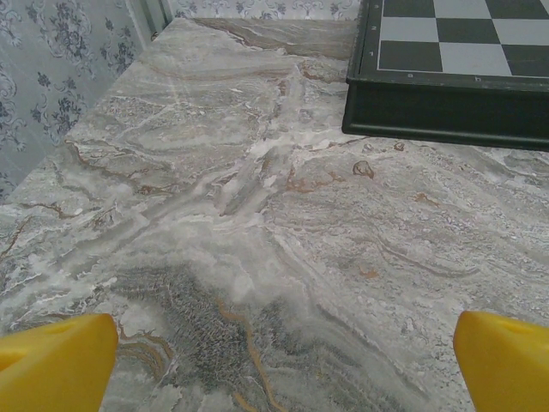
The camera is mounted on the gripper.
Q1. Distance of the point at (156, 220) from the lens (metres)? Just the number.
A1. 0.207

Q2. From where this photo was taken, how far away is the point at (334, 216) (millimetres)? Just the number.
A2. 198

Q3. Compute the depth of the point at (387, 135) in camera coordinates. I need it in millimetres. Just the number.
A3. 236

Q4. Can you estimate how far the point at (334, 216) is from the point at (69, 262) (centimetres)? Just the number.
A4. 15.5

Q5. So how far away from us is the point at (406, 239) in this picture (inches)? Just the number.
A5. 7.3

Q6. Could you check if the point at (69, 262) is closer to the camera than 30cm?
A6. yes

